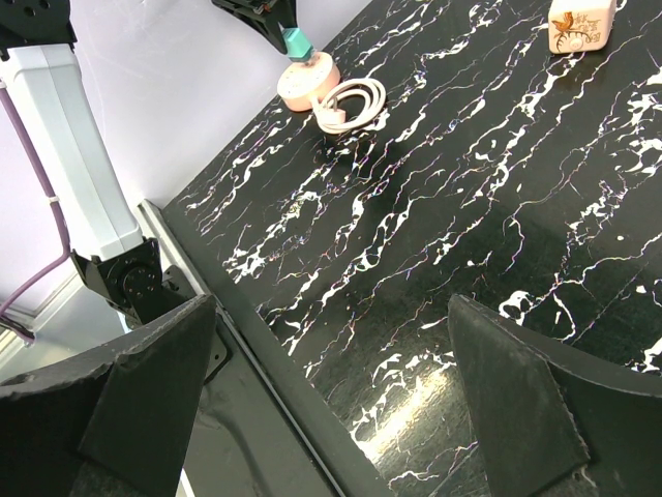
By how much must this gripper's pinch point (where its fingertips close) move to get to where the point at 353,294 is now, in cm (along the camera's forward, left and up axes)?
(28.9, -2.1, -2.6)

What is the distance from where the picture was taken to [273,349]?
45.2cm

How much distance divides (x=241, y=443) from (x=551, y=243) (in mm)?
358

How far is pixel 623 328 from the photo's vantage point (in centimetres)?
31.2

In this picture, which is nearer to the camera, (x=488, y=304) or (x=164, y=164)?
(x=488, y=304)

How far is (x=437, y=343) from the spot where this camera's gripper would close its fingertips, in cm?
25.1

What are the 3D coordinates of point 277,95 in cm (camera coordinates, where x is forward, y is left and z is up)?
(69.8, 9.9, 27.1)

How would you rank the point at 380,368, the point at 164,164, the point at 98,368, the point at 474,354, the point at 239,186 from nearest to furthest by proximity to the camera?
1. the point at 98,368
2. the point at 474,354
3. the point at 380,368
4. the point at 239,186
5. the point at 164,164

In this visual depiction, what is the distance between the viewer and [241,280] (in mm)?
525

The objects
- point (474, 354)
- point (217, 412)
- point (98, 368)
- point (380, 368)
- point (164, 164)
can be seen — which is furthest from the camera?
point (164, 164)

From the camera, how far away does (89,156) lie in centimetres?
38.0

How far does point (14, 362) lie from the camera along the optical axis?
66.6 centimetres

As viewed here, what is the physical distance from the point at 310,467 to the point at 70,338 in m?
0.478

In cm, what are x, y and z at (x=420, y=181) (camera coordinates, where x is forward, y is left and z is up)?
(47.0, -9.9, 8.2)

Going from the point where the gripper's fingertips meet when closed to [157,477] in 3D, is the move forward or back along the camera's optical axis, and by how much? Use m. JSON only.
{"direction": "back", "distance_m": 0.048}

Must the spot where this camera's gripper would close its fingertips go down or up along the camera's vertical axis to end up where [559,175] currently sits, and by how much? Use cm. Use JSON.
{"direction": "up", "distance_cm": 9.6}

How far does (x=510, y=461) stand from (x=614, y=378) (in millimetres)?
38

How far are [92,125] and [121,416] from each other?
1.247 feet

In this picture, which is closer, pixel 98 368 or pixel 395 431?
pixel 98 368

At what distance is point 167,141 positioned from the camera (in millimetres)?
702

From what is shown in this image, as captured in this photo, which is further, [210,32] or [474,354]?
[210,32]

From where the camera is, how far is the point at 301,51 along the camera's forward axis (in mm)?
596

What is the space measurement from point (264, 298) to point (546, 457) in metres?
0.431

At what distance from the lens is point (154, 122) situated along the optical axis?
0.674 meters

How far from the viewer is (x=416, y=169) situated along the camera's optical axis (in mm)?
482

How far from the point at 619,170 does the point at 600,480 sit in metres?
0.392

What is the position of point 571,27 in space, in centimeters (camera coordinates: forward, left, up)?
(43.4, -25.6, 24.4)
